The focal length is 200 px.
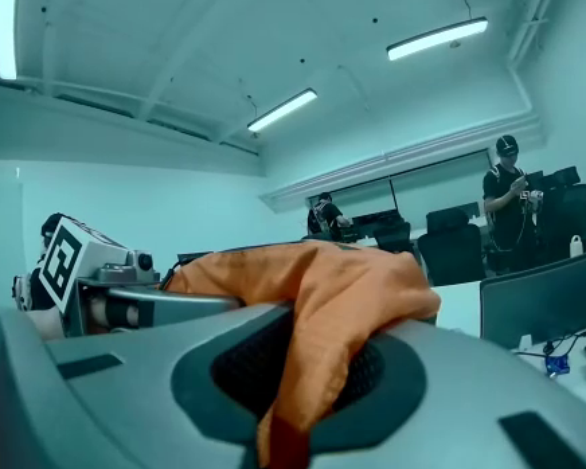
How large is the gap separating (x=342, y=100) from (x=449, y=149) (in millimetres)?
1979

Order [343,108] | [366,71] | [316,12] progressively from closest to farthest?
1. [316,12]
2. [366,71]
3. [343,108]

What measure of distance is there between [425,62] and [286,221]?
3.768 meters

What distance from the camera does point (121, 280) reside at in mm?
156

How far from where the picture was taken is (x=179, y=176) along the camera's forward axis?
2812 millimetres

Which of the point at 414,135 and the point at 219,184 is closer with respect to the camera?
the point at 414,135

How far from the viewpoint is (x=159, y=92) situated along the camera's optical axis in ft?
6.509

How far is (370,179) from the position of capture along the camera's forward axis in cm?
348.2

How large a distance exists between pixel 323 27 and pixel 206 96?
188.6 cm

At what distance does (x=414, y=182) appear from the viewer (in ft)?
10.211

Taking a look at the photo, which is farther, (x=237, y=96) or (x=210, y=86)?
(x=237, y=96)

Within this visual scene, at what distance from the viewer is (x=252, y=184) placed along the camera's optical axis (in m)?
3.924

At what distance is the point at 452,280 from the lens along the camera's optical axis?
1268 millimetres

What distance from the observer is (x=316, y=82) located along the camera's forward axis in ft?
8.092

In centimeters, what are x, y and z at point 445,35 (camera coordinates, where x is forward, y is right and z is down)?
(111.7, 155.8, -193.9)

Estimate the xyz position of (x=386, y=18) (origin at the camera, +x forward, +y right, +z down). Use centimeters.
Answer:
(142.5, 110.8, -251.2)

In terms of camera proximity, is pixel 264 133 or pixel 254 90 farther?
pixel 264 133

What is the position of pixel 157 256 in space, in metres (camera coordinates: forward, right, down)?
(2.406, -1.741, 0.326)

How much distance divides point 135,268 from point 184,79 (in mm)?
3080

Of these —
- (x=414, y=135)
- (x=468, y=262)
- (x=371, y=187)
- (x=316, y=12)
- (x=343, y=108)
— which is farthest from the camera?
(x=371, y=187)

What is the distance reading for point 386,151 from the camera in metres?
2.669

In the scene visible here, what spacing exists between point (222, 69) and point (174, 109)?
1.103 metres

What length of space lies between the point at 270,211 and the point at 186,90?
2.667 metres
